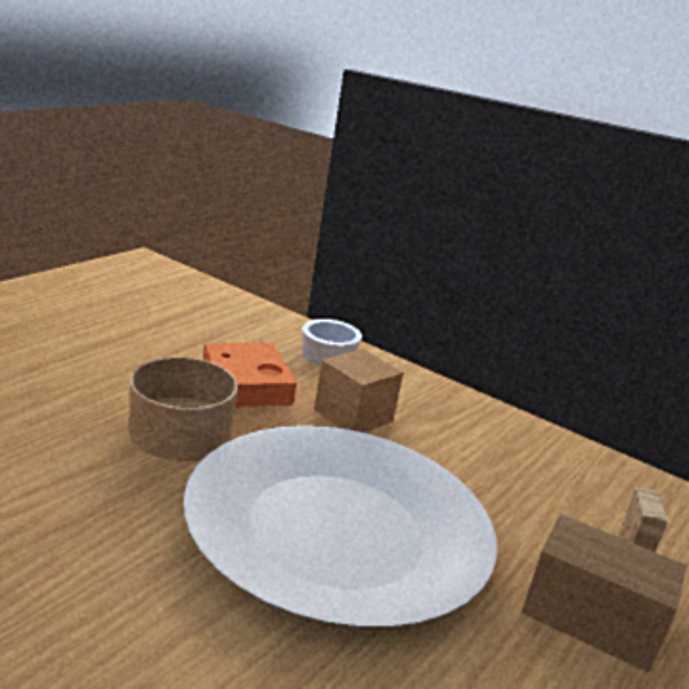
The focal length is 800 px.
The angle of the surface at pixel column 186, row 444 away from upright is 1°.
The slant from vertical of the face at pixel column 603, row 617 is 0°.
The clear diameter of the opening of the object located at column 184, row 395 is 3 in.
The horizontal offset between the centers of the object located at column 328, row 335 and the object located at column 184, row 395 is 7 in.
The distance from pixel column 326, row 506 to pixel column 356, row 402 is 4 in.
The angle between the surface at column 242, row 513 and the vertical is 68°.
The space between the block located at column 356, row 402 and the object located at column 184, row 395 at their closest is 3 in.
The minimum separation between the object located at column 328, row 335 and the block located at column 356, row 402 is 2 in.
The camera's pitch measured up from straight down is 65°.
